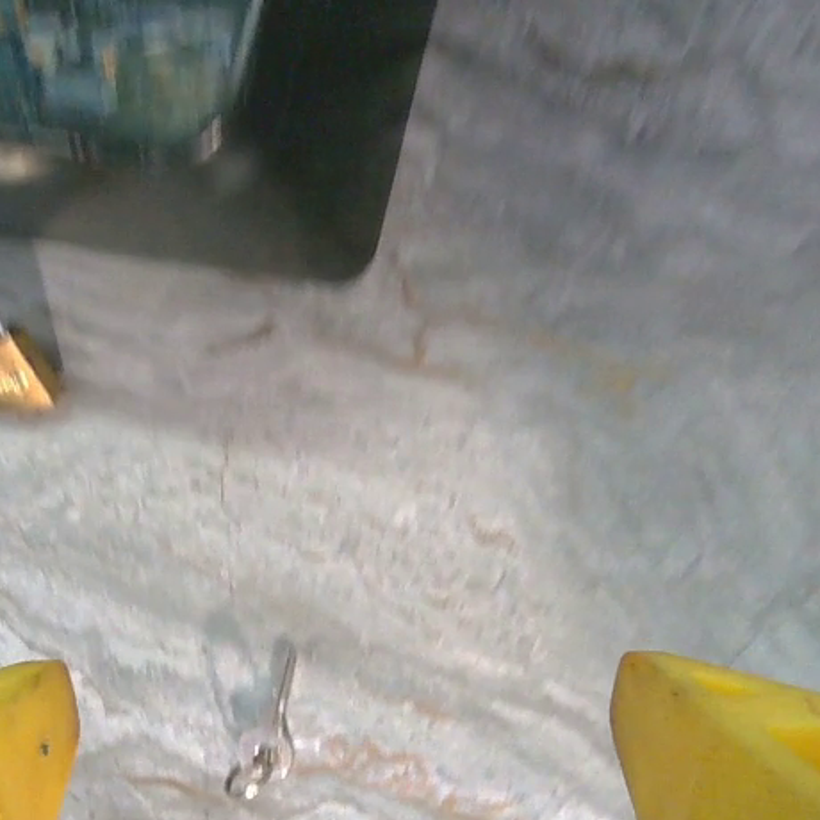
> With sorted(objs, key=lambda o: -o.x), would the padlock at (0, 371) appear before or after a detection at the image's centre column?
after
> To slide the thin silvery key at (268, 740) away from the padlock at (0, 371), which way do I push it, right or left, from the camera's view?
right
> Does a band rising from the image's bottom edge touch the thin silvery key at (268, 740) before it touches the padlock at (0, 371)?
yes
